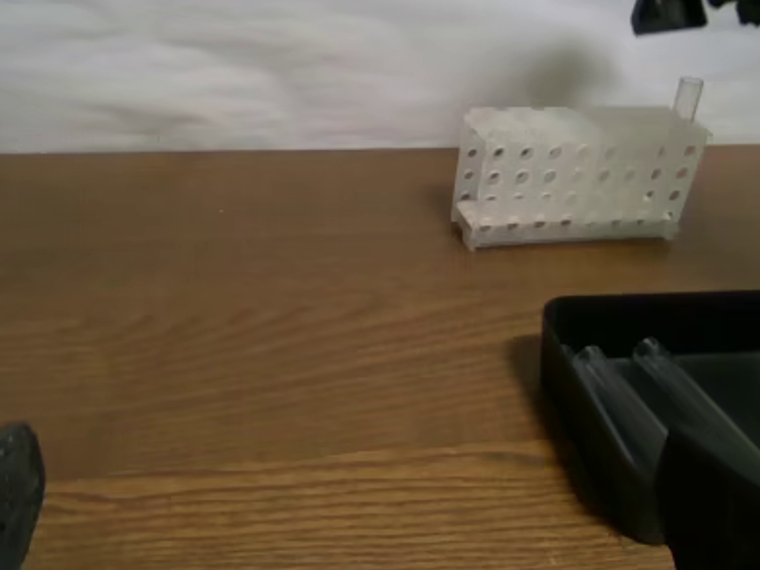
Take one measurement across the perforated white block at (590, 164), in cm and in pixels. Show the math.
Real span ≈ 18.8 cm
Endpoints: (457, 171), (697, 159)
Apparent span = sqrt((697 - 457)^2 + (171 - 159)^2) = 240 px
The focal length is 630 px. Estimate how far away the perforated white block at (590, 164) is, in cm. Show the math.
Depth = focal length * real span / apparent span = 630 * 18.8 / 240 = 49.4 cm
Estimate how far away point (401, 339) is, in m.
0.39
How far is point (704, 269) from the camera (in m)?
0.48
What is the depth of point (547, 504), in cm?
29.2
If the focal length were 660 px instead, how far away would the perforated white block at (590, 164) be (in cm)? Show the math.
Depth = focal length * real span / apparent span = 660 * 18.8 / 240 = 51.7 cm
